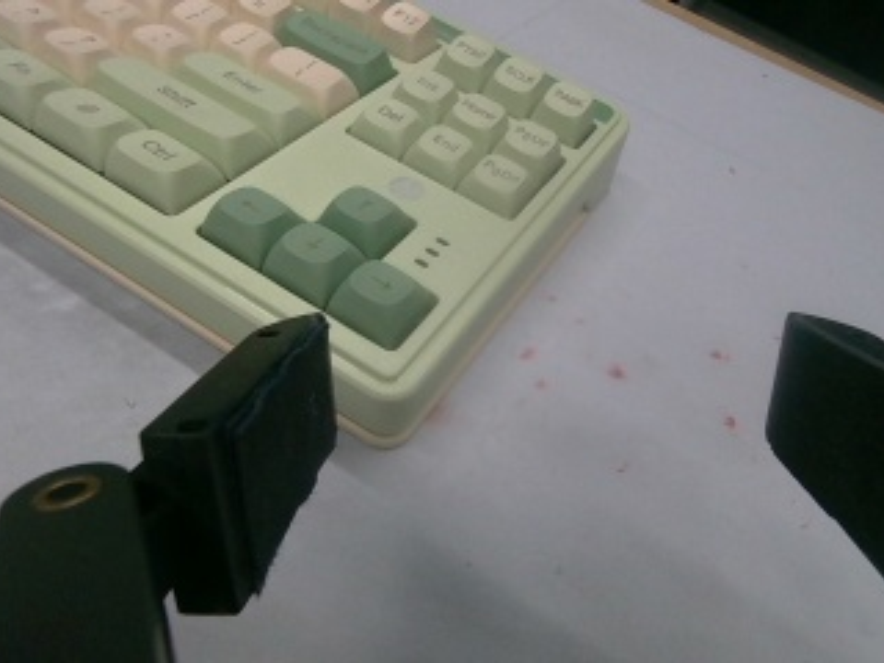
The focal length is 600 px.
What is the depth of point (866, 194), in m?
0.308
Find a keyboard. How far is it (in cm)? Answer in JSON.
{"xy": [296, 158], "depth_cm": 16.7}
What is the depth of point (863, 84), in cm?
143.4
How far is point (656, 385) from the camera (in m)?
0.181
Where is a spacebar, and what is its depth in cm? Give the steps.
Location: (175, 109)
Edge pixels: (102, 60), (258, 161)
Apparent size = sqrt((258 - 102)**2 + (161 - 60)**2) = 186 px
Actual size ~ 5.1 cm
Depth = focal length * actual size / apparent size = 600 * 5.1 / 186 = 16.5 cm
